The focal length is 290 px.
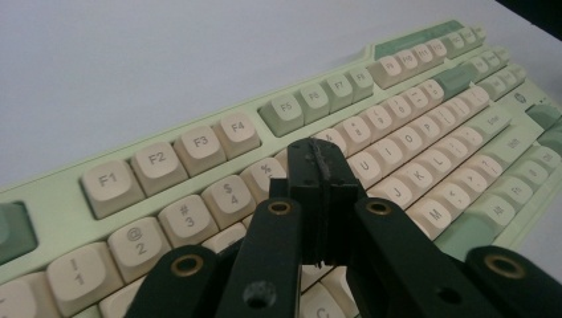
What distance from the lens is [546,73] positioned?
1.010 ft

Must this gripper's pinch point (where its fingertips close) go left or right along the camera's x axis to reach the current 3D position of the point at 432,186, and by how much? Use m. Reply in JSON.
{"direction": "right", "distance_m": 0.070}

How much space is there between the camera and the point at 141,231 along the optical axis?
0.102 metres

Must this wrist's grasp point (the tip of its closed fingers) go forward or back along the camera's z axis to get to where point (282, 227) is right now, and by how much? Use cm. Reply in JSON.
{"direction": "back", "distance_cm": 4.4}

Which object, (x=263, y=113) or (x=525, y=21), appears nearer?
(x=263, y=113)

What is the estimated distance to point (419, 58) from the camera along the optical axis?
198 mm

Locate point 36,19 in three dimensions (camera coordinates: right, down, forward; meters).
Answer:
(-0.170, -0.097, 0.199)

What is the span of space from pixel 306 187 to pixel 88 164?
0.093 metres

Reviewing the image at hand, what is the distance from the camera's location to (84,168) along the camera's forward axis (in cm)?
11.5

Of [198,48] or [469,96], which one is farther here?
[198,48]

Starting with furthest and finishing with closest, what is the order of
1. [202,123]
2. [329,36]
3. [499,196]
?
[329,36] → [499,196] → [202,123]

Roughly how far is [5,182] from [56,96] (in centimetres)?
5.8

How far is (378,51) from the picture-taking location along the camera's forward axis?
0.205 m

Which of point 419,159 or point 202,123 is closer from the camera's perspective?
point 202,123

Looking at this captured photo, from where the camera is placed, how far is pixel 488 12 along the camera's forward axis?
36.5 centimetres

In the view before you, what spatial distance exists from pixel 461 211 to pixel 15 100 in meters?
0.249

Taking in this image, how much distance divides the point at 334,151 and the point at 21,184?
116 millimetres

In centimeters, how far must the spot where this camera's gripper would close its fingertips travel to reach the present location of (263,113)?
4.9

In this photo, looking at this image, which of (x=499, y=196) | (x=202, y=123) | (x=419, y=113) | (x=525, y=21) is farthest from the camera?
(x=525, y=21)

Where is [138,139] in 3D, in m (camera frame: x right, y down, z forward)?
(-0.081, -0.011, 0.163)

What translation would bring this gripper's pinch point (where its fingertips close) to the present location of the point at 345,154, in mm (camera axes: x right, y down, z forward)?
(23, -4, 34)

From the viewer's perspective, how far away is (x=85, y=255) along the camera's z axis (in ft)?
0.308

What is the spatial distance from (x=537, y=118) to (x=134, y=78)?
11.16 inches

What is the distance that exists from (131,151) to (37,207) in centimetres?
3.7

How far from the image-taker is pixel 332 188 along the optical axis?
80mm

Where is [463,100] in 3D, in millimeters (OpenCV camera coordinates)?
(124, -40, 194)

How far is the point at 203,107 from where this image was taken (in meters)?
0.185
